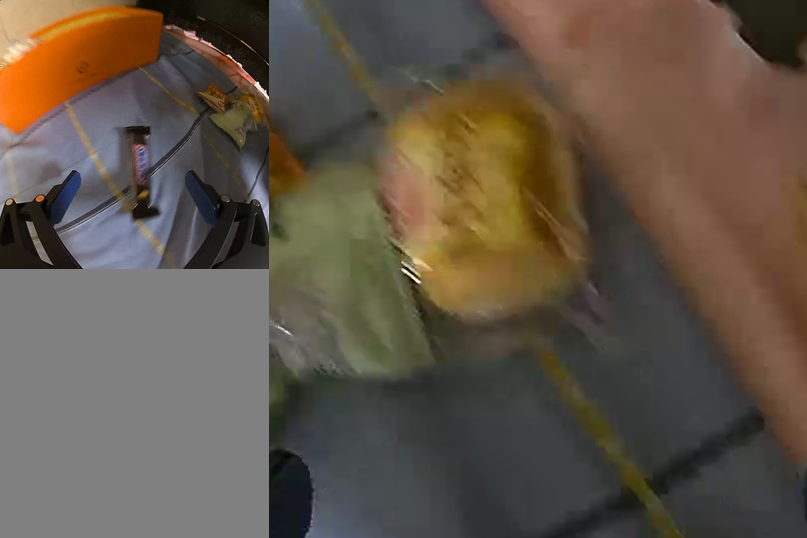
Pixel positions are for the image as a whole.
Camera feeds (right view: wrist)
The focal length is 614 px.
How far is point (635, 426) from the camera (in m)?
0.195
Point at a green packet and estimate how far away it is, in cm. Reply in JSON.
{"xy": [287, 320], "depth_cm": 19.9}
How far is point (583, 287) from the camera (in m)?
0.208
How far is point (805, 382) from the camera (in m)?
0.197
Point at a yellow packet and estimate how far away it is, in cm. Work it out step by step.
Pixel: (486, 209)
Edges: (392, 230), (578, 170)
Size in pixels = √((578 − 392)² + (230 − 170)²) = 195 px
True size ≈ 6.7 cm
Distance = focal length × true size ÷ size in pixels = 614 × 6.7 ÷ 195 = 21.1 cm
